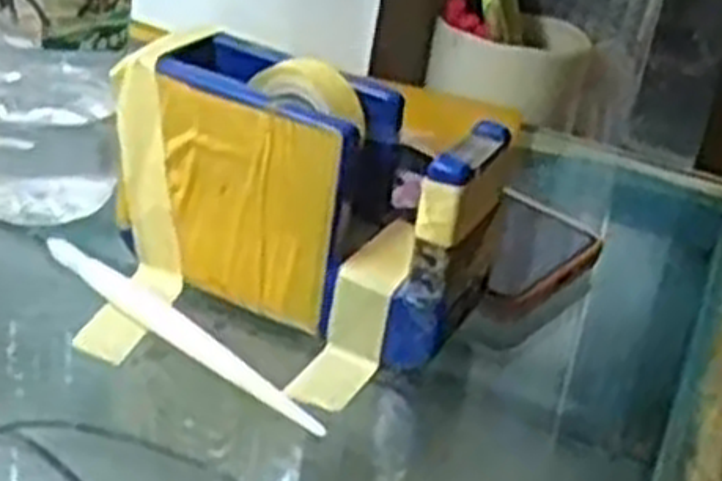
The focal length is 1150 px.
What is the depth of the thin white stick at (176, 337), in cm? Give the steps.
Endpoints: (46, 246), (325, 428)
True size ≈ 11.2 cm
Size in pixels = √((325 − 46)² + (428 − 246)²) = 333 px
Distance = focal length × true size / size in pixels = 1150 × 11.2 / 333 = 38.7 cm
